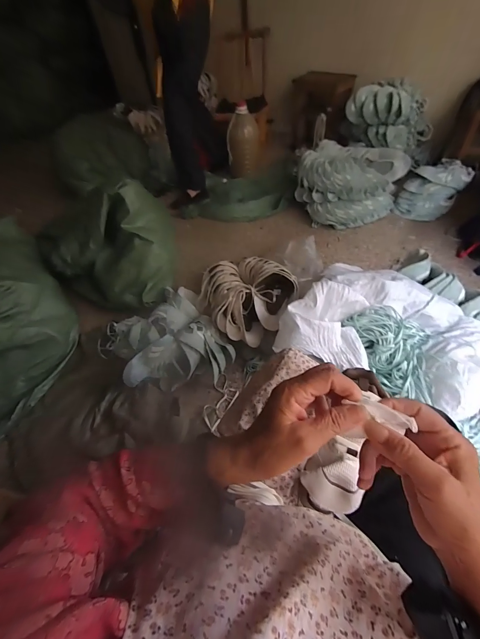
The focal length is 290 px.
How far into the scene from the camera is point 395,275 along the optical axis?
38.30 inches

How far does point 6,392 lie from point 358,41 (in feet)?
8.790

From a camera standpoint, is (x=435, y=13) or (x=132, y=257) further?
(x=435, y=13)

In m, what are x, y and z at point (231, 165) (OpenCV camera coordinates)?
(-0.055, -0.999, 1.863)

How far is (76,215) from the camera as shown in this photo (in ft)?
3.768

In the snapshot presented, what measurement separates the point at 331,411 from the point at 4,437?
115.8 cm

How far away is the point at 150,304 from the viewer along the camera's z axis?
45.94 inches

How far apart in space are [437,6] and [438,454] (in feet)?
8.058

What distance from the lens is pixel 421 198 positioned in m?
1.413

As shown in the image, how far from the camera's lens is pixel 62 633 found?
0.570 feet

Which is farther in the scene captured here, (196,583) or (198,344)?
(198,344)

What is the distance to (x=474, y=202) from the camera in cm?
141.0

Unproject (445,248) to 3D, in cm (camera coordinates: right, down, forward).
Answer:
(94.5, -32.5, 132.0)

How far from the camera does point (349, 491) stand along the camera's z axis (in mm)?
417

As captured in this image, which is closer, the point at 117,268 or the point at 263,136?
the point at 117,268

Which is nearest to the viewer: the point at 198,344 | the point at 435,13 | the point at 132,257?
the point at 198,344

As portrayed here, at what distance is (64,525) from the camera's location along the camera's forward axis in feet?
0.848

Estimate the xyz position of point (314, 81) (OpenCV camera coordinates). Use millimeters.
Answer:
(473, -1521, 1835)

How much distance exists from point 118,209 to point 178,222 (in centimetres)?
61.3

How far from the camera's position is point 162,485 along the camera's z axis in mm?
870

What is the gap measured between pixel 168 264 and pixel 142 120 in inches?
62.51

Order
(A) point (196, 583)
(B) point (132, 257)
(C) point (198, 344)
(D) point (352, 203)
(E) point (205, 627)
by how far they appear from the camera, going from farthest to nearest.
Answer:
1. (D) point (352, 203)
2. (B) point (132, 257)
3. (C) point (198, 344)
4. (A) point (196, 583)
5. (E) point (205, 627)

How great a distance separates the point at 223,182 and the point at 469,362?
5.348ft
